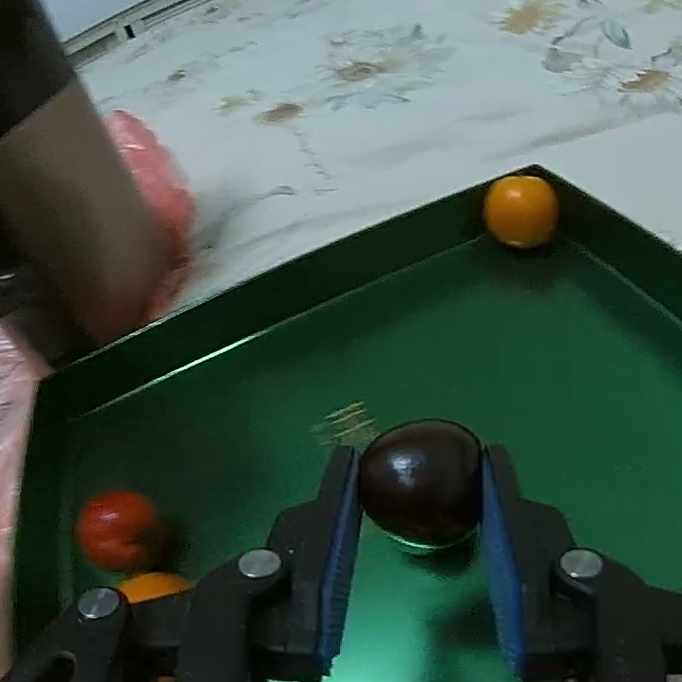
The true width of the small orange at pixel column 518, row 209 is 1.5 inches.
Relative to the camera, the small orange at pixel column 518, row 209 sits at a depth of 10.3 inches.
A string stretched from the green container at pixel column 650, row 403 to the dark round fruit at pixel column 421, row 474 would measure 4.9 inches.
